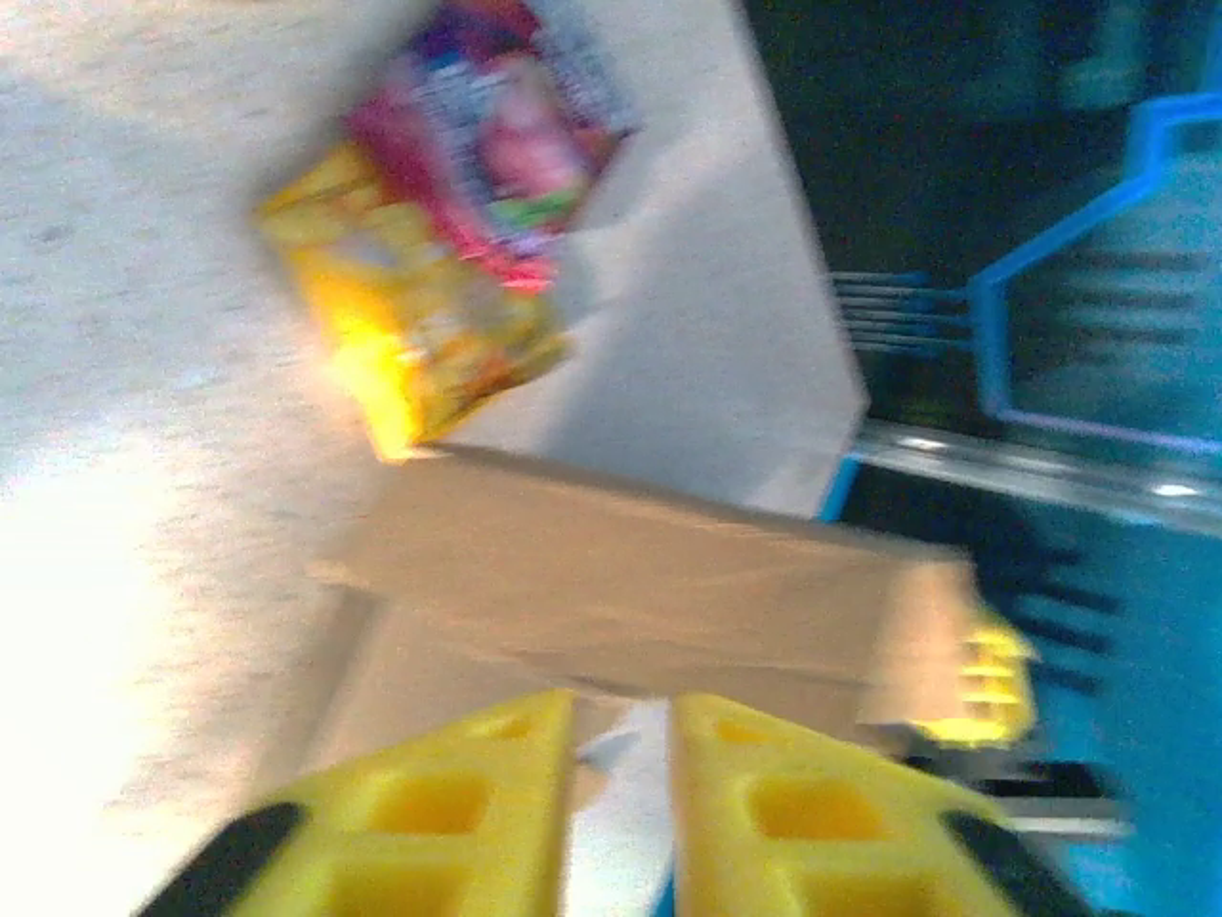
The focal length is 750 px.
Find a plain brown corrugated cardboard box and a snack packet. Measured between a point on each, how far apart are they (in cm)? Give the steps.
Plain brown corrugated cardboard box: pixel (510, 577), depth: about 22.1 cm
Snack packet: pixel (430, 335), depth: about 33.2 cm
Offset in the image plane: about 10.4 cm
Depth offset = 33.2 - 22.1 = 11.1 cm
Total distance = sqrt(offset in the image plane^2 + depth offset^2) = sqrt(10.4^2 + 11.1^2) = 15.2 cm
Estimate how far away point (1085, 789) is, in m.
0.29
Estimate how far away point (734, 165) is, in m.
0.56
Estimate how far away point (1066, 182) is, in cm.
52.0
